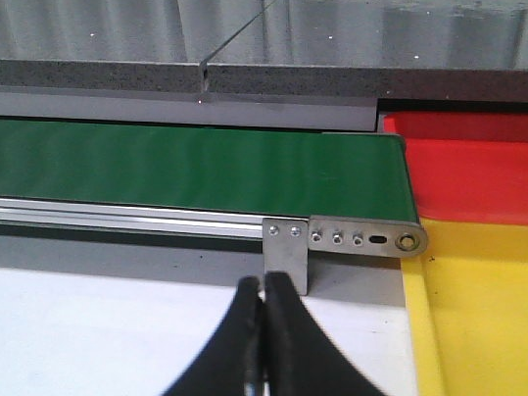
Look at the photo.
1. The yellow tray seen at <507, 330> on the left side of the tool? (yes/no)
no
2. Robot self-check: advance 10 cm in gripper direction; still short of the yellow tray seen at <507, 330>? (yes/no)
yes
3. In the gripper's camera frame: up or down to point at the yellow tray seen at <507, 330>?
down
